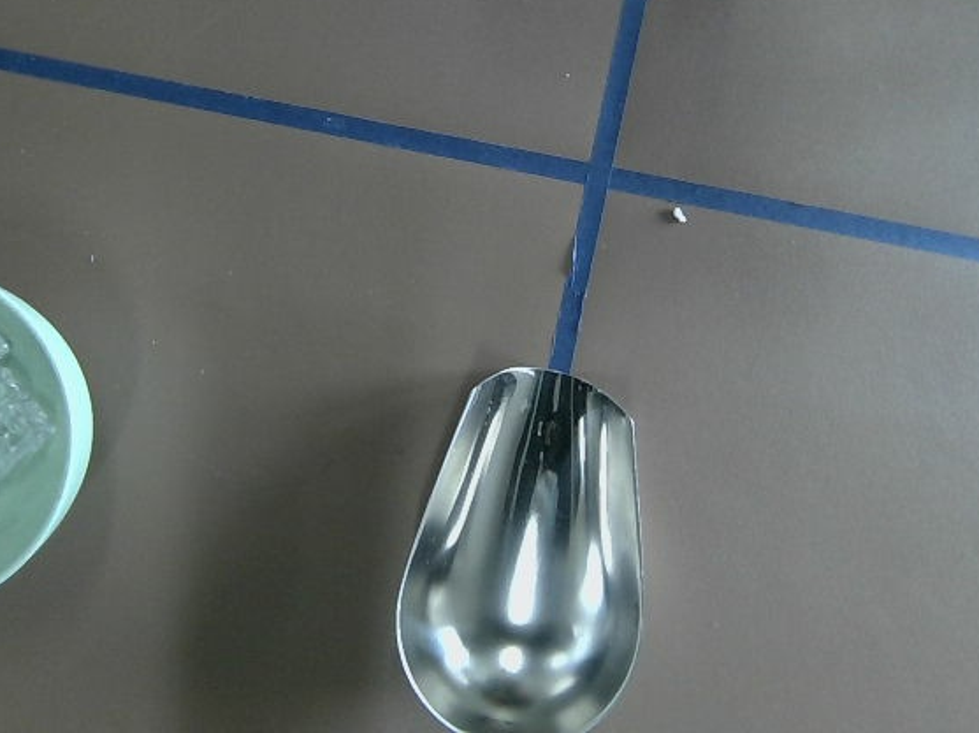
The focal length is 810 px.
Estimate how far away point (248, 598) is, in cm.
36.3
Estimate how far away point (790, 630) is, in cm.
36.0
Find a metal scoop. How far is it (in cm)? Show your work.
Position in the image: (519, 596)
Edges: (412, 550), (638, 550)
Apparent size = 638 - 412 = 226 px
True size ≈ 9.7 cm
Distance = focal length × true size / apparent size = 810 × 9.7 / 226 = 34.8 cm
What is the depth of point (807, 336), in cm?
36.0
